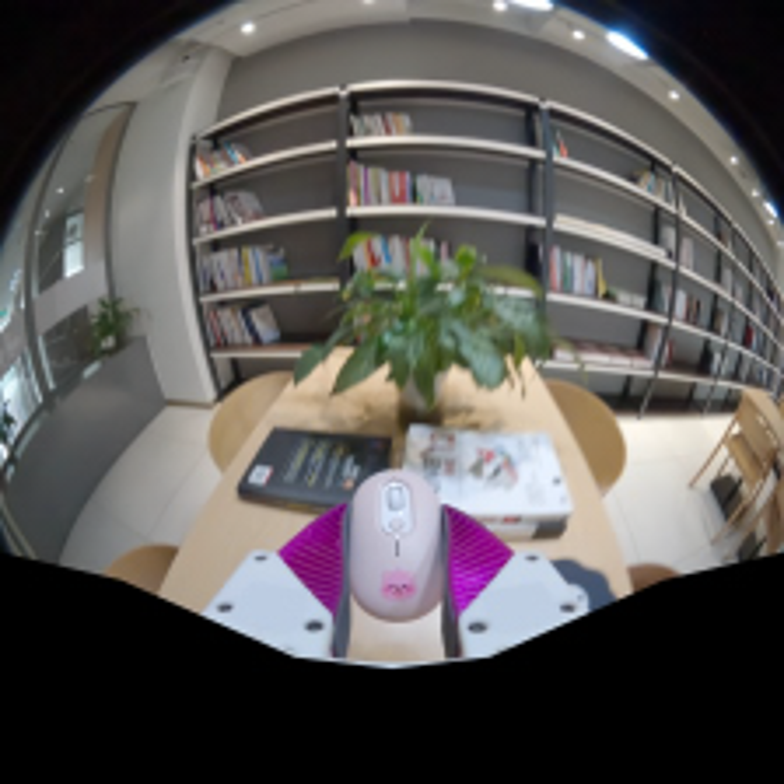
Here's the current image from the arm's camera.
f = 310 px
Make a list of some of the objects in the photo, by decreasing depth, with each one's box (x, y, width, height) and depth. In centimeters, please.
white book: [248, 304, 32, 39], 198.1 cm
white book: [430, 178, 25, 28], 145.5 cm
wooden chair: [210, 371, 84, 101], 79.8 cm
wooden chair: [546, 378, 80, 116], 74.3 cm
black book: [238, 427, 154, 84], 49.3 cm
book: [402, 424, 172, 115], 43.0 cm

